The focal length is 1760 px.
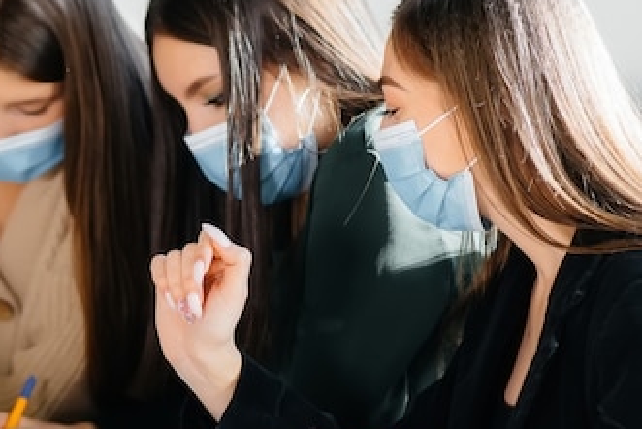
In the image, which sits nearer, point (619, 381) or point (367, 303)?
point (619, 381)

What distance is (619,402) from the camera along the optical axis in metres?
1.22

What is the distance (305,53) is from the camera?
1.73 metres

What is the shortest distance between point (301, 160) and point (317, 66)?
10 centimetres

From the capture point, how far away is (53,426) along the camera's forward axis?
171 centimetres

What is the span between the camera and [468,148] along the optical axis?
1.38 m

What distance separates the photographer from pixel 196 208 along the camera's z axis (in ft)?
6.00

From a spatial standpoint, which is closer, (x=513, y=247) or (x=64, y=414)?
(x=513, y=247)

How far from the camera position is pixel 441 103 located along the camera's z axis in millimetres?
1400

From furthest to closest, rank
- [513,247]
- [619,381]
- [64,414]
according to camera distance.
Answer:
1. [64,414]
2. [513,247]
3. [619,381]

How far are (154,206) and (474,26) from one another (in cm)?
57

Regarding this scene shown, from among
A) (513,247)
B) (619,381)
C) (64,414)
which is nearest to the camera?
(619,381)

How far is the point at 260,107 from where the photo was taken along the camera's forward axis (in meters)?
1.71

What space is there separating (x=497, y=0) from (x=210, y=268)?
13.6 inches

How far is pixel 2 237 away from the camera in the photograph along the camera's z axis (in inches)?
79.4

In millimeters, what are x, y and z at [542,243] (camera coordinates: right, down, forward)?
(173, 23, 1388)

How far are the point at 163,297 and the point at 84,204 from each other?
0.41m

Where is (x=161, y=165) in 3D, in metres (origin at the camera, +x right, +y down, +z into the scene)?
(-0.17, -0.05, 1.83)

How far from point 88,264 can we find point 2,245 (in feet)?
0.56

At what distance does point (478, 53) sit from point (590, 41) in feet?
0.30

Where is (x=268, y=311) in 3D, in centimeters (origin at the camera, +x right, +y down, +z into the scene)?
(-5, 10, 173)

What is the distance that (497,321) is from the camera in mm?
1475

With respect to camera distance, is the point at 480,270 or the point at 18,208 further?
the point at 18,208
